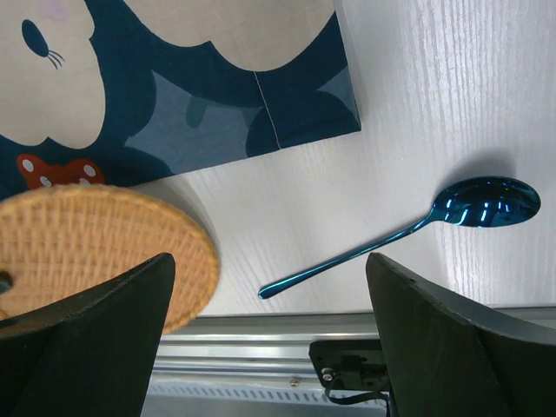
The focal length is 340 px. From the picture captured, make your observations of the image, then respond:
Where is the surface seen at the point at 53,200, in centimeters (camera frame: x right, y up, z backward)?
(-14.3, 0.7, -21.4)

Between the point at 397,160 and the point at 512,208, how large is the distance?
6.5 cm

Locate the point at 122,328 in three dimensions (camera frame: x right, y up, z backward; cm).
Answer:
(-4.5, -3.4, -9.7)

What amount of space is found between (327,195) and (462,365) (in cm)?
15.4

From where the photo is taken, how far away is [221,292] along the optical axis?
0.995 ft

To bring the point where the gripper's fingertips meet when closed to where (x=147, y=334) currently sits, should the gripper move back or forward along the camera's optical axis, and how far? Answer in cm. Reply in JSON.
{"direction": "back", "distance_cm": 3.2}

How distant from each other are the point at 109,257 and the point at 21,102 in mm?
122

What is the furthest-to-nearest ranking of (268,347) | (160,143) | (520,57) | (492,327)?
(268,347) → (160,143) → (520,57) → (492,327)

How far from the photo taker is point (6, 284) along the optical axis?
0.247m

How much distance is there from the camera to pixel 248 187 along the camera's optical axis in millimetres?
229

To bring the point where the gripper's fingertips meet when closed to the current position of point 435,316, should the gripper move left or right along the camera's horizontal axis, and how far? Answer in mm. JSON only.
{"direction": "right", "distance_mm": 44}

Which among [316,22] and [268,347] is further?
[268,347]

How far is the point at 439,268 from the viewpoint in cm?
24.0

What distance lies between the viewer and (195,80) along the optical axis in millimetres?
191

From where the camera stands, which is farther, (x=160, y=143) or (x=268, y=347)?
(x=268, y=347)

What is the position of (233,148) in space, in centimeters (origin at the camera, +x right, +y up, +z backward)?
(-2.8, 3.9, -21.3)

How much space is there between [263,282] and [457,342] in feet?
0.712

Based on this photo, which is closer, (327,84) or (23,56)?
(327,84)

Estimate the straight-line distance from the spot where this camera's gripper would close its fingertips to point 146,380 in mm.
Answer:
65

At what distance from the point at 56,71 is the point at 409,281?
0.228 metres

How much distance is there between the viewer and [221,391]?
0.410 meters

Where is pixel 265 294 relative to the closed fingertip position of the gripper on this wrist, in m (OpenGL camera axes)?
(-0.007, -0.051, -0.142)

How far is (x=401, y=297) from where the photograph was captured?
4.31 inches

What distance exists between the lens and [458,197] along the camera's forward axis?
0.632 ft

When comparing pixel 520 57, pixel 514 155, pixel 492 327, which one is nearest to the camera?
pixel 492 327

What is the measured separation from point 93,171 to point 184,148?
8.0 cm

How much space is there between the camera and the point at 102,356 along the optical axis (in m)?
0.086
